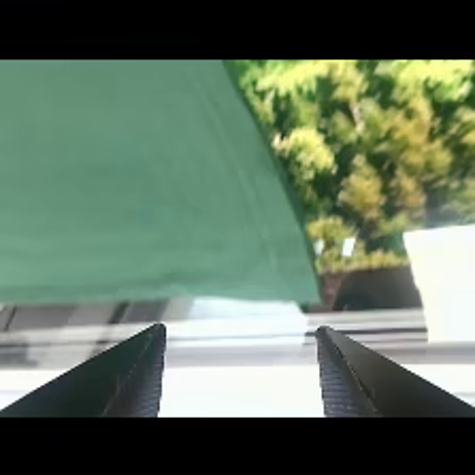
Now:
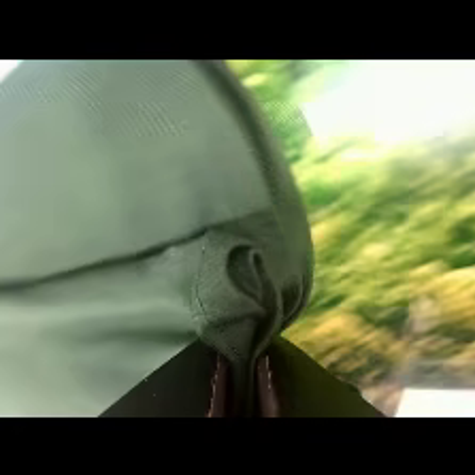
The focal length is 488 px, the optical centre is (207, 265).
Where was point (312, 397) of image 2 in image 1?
on the gripper
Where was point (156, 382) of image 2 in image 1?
on the gripper
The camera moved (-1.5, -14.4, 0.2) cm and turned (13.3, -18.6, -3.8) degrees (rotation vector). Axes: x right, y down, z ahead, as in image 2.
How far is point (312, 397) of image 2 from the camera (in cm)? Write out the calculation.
In image 1: it moves with the camera, so can't triangulate
Depth ≈ 10.9 cm
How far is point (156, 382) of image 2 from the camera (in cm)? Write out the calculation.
In image 1: it moves with the camera, so can't triangulate
Depth ≈ 11.3 cm
